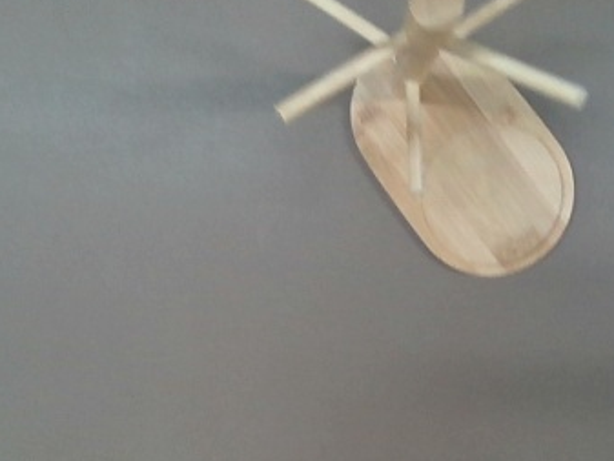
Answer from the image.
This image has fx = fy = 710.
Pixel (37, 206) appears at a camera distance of 639 millimetres.
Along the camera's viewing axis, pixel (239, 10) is 614 millimetres out.
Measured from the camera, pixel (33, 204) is 639 millimetres away.
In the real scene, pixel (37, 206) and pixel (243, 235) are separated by 184 millimetres, point to point.
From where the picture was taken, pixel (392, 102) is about 599 millimetres away.
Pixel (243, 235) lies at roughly 627 millimetres from the camera.
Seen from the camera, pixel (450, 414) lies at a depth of 623 millimetres.
